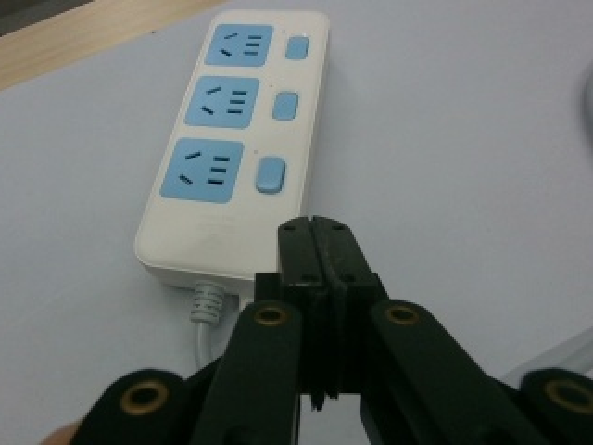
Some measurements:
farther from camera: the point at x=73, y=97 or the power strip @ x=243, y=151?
It would be the point at x=73, y=97.

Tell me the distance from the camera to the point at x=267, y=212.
Estimated at 175 millimeters.

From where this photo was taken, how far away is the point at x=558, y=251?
193 millimeters from the camera.

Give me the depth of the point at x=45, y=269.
199 millimeters, roughly.

